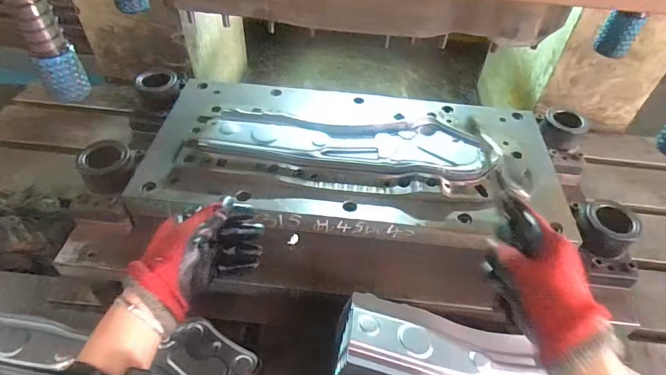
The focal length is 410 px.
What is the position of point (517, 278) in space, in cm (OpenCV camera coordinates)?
(15.4, 7.6, 34.7)

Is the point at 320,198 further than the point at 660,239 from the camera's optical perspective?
No

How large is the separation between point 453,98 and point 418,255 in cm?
104.7

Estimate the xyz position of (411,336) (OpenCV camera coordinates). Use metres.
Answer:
(0.093, 0.178, 0.496)

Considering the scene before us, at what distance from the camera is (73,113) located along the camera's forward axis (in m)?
1.200

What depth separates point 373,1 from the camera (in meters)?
0.459

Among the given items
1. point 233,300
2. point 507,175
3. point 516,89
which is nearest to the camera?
point 507,175

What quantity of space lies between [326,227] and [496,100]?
1064 mm

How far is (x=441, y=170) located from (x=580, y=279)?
0.938 ft

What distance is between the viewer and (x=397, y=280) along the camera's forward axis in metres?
0.621

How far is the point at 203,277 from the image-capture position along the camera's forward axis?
44.8 cm

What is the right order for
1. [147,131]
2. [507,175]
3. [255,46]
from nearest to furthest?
1. [507,175]
2. [147,131]
3. [255,46]

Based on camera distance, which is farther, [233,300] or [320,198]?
[233,300]

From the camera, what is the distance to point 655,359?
2.229ft

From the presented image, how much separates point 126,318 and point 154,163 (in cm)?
27.9

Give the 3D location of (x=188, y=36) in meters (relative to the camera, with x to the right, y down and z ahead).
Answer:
(-0.362, -0.377, 1.036)

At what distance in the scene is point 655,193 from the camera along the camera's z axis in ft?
3.125

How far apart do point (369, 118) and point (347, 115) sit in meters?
0.037

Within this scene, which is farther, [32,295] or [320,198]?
[32,295]

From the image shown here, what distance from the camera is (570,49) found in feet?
3.114

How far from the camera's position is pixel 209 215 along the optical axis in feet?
1.409

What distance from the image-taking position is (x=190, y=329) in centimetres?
64.2

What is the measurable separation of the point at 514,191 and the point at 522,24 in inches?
7.09
